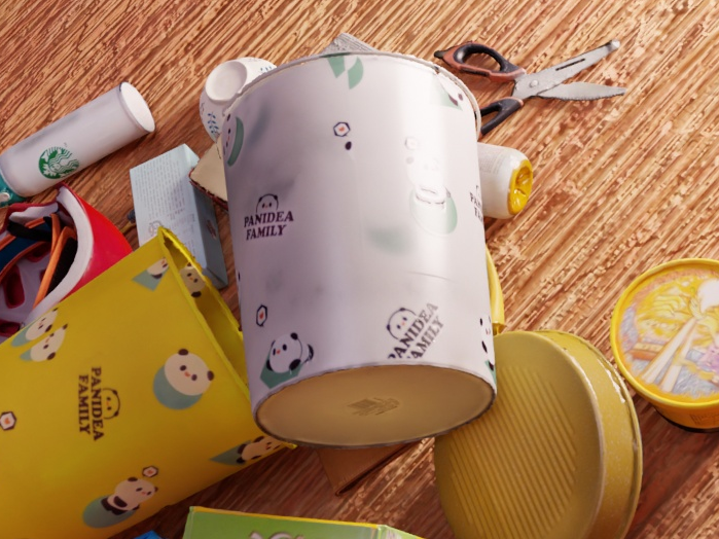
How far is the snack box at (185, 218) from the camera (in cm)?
103.4
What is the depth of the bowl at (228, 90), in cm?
107.7
